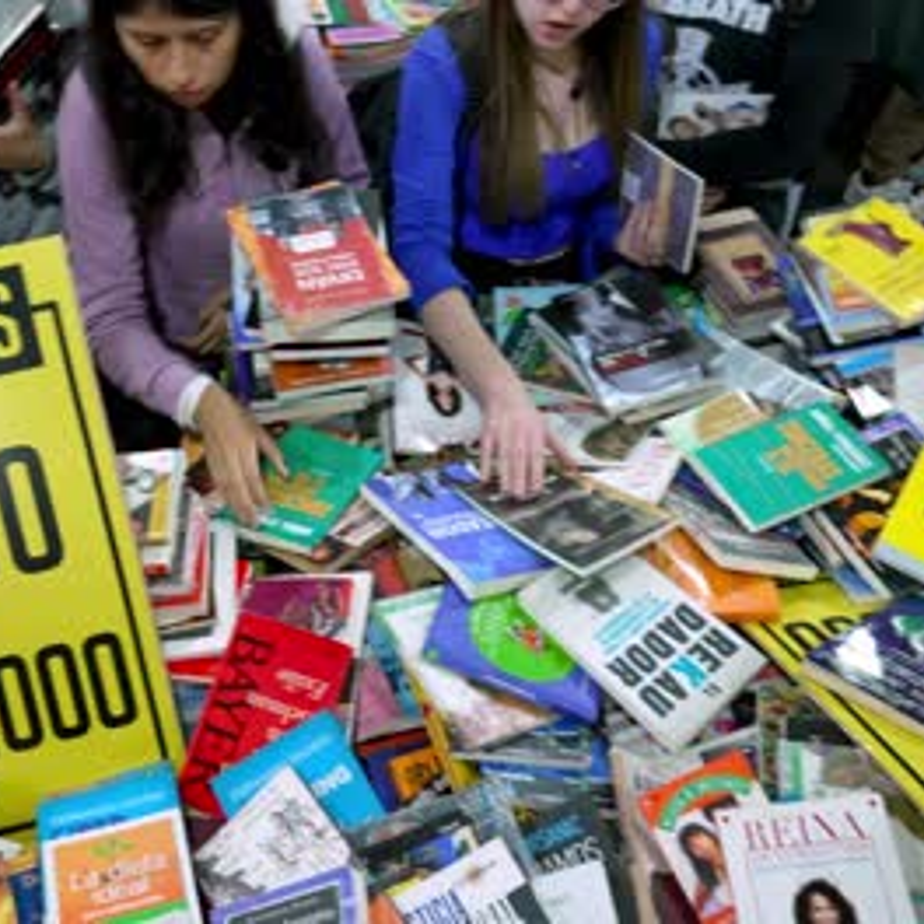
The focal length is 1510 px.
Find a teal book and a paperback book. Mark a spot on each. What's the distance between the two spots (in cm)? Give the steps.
Teal book: pixel (789, 467), depth ≈ 141.4 cm
Paperback book: pixel (645, 645), depth ≈ 126.6 cm
Difference across the image ≈ 21.8 cm
Depth difference = 141.4 - 126.6 = 14.8 cm
Distance = sqrt(difference across the image^2 + depth difference^2) = sqrt(21.8^2 + 14.8^2) = 26.3 cm
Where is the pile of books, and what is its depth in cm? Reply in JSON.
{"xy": [313, 306], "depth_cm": 135.2}
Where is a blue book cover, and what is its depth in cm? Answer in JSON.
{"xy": [922, 663], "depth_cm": 125.8}
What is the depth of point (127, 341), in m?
1.608
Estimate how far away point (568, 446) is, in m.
1.465
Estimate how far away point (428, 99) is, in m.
1.695
